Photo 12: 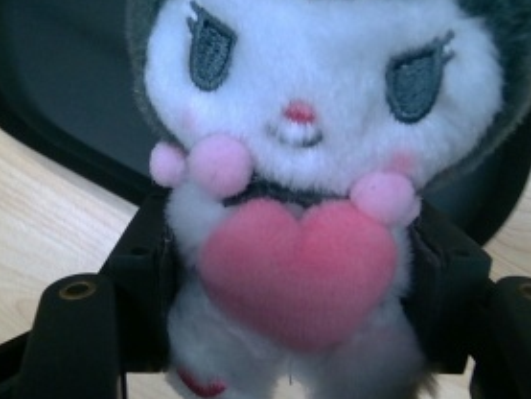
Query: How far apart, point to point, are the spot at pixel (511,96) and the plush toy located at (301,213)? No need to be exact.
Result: 38 millimeters
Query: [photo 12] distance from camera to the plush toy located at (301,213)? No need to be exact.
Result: 74 millimeters
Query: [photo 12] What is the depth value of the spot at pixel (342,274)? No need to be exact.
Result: 70 millimeters
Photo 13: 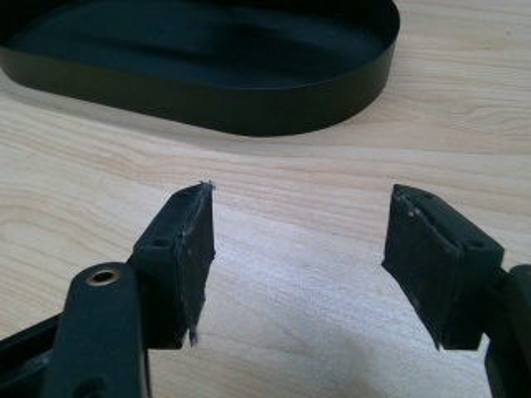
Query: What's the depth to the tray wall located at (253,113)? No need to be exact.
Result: 184 millimeters
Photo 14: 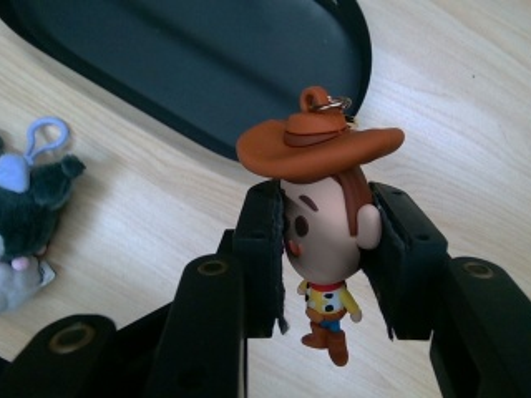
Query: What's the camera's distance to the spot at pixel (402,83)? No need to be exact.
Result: 281 millimeters
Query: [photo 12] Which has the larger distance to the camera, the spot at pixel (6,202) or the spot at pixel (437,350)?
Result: The spot at pixel (6,202)
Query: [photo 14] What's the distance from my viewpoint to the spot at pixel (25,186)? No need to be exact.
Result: 255 millimeters
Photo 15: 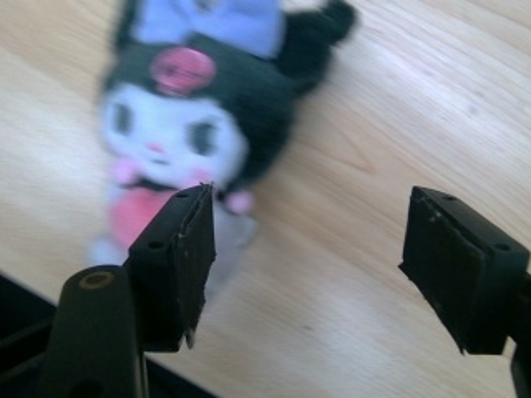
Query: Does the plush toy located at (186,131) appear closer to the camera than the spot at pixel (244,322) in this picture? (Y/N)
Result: Y
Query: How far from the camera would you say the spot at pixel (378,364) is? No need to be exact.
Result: 177 millimeters
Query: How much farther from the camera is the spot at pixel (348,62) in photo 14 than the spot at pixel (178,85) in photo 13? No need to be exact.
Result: 94 millimeters
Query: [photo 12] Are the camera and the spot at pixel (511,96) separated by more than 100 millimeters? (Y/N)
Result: N
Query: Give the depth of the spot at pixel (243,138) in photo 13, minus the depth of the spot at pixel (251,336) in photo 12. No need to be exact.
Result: 120 millimeters
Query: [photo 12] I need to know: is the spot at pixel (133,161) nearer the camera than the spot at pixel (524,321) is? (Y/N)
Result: N
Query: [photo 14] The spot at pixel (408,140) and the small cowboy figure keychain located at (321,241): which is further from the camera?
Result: The spot at pixel (408,140)
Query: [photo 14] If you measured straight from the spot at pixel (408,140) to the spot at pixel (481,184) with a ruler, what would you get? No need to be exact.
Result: 72 millimeters
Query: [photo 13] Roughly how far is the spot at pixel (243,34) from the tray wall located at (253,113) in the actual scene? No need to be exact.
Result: 114 millimeters
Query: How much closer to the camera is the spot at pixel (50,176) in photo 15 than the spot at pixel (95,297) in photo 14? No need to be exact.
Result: 130 millimeters
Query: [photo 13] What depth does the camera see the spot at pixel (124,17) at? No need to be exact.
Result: 296 millimeters
